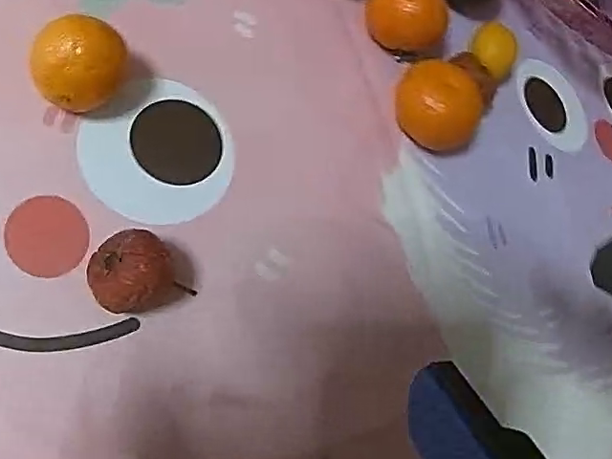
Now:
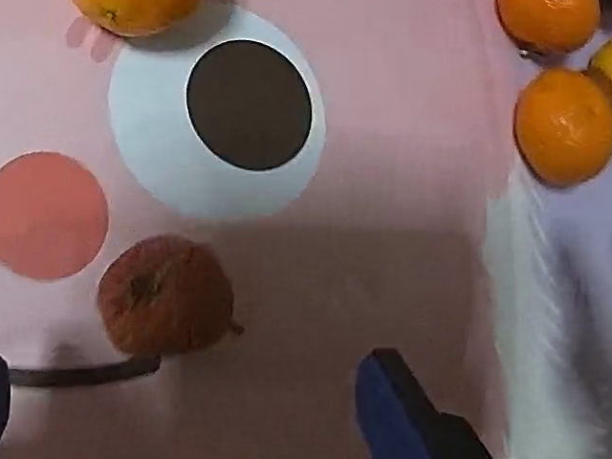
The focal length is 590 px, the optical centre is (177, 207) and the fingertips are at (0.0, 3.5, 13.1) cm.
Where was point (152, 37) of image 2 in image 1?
[98, 110]
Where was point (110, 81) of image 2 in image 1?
[76, 144]
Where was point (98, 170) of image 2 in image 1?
[78, 202]
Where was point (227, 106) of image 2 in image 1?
[159, 145]
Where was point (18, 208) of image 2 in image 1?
[28, 234]
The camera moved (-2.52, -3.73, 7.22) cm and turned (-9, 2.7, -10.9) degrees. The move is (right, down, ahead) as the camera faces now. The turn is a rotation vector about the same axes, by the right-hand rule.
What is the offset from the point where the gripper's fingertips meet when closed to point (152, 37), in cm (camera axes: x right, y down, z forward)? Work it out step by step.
Match in image 1: (98, 110)
Lens distortion: small
Corrected for the turn = (98, 110) rotated by (9, -2.7, 10.9) degrees = (96, -6)
Disparity in x = 96 - 152 = -56 px
Pixels from centre = 96 - 177 = -81 px
Depth = (focal length × move right - pixels from centre × move ahead) / disparity = (590 × (-2.52) - (-81) × 7.22) / (-56) = (-1486.8 - (-584.82)) / (-56) = -901.98 / (-56) = 16.1 cm
Right of the camera = (x - centre x) × depth / focal length = (152 - 177) × 16.1 / 590 = -0.7 cm
Down from the camera = (y - centre y) × depth / focal length = (37 - 207) × 16.1 / 590 = -4.6 cm
Offset = (right, down, depth) - fingertips = (-0.7, -4.6, 16.1) - (0.0, 3.5, 13.1) = (-0.7, -8.1, 3.0) cm
Between the fingers? no
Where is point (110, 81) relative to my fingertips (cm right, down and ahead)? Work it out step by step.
Match in image 1: (76, 144)
Lens distortion: small
Corrected for the turn = (76, 144) rotated by (9, -2.7, 10.9) degrees = (67, 26)
Disparity in y = 26 - 81 = -55 px
Pixels from centre = 26 - 207 = -181 px
Depth = (focal length × move down - pixels from centre × move ahead) / disparity = (590 × (-3.73) - (-181) × 7.22) / (-55) = (-2200.7 - (-1306.82)) / (-55) = -893.88 / (-55) = 16.3 cm
Right of the camera = (x - centre x) × depth / focal length = (110 - 177) × 16.3 / 590 = -1.9 cm
Down from the camera = (y - centre y) × depth / focal length = (81 - 207) × 16.3 / 590 = -3.5 cm
Offset = (right, down, depth) - fingertips = (-1.9, -3.5, 16.3) - (0.0, 3.5, 13.1) = (-1.9, -7.0, 3.2) cm
Between the fingers? no
